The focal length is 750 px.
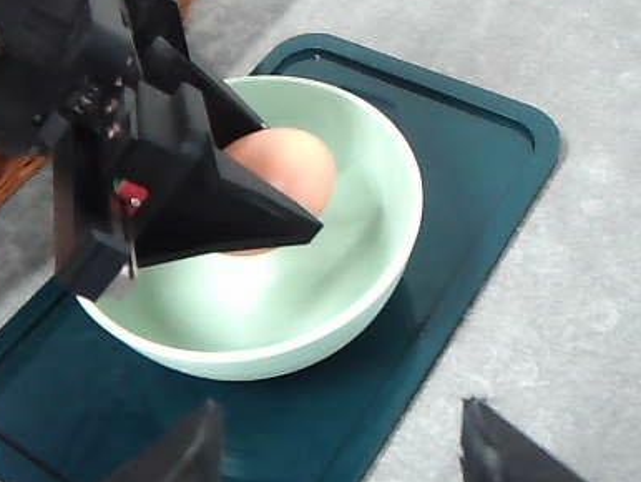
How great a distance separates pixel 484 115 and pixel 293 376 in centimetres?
16.4

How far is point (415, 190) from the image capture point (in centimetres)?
27.6

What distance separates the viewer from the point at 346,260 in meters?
0.32

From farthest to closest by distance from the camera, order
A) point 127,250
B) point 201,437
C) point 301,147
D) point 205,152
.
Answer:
point 301,147, point 205,152, point 127,250, point 201,437

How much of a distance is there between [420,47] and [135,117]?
0.23 m

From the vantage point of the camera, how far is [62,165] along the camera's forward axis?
22.1cm

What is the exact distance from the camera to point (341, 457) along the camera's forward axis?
27.8 centimetres

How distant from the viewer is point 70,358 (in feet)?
1.04

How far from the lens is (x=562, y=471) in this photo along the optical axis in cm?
9.8

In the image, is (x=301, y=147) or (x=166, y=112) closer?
(x=166, y=112)

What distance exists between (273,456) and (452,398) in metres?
0.07

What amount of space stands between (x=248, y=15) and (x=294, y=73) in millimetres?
64

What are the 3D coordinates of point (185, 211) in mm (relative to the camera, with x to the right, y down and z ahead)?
(-43, -9, 240)

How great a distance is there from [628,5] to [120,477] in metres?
0.40

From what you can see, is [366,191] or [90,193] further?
[366,191]

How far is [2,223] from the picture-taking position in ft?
1.20

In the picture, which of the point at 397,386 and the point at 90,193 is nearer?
the point at 90,193

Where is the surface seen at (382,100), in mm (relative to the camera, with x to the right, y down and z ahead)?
(32, -72, 385)

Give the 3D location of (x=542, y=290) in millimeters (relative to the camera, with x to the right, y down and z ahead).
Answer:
(94, 21, 316)

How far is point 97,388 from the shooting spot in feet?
1.01

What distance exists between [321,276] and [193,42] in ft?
0.61

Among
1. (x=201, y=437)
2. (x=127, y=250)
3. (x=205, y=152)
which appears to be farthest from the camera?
(x=205, y=152)

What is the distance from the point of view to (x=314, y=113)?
0.32 metres
